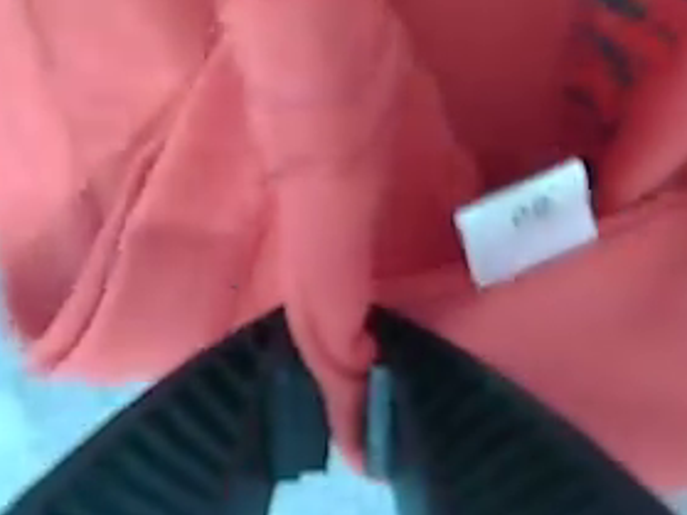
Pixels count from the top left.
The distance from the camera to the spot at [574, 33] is 12.7 centimeters.
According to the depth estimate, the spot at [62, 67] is 12.9 centimeters from the camera.
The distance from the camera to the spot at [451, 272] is 14.4 centimeters.
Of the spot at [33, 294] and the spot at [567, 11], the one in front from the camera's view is the spot at [567, 11].
